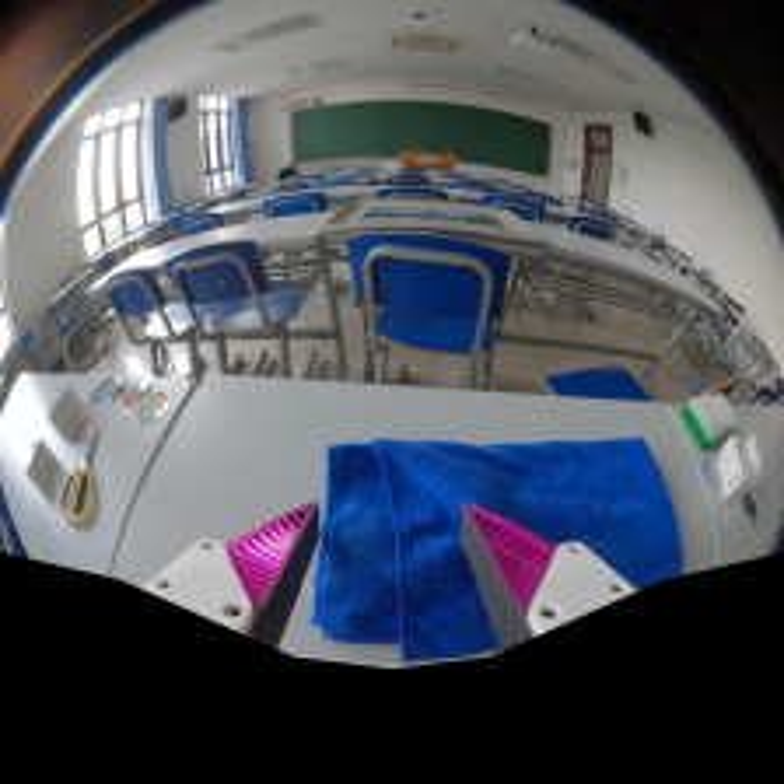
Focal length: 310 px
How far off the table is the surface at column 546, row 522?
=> It's 1.7 centimetres up.
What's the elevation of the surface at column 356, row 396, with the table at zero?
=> Its height is 0.0 centimetres.
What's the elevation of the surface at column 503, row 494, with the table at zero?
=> It's 2.1 centimetres up.
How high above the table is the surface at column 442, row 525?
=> Its height is 1.8 centimetres.
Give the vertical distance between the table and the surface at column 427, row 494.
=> Its height is 1.8 centimetres.
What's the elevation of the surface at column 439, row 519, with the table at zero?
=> Its height is 1.8 centimetres.
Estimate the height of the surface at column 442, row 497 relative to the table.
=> It's 2.1 centimetres up.
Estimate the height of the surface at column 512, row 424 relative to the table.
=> Its height is 0.0 centimetres.
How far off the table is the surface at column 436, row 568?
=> It's 1.7 centimetres up.
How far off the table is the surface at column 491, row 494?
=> It's 2.4 centimetres up.
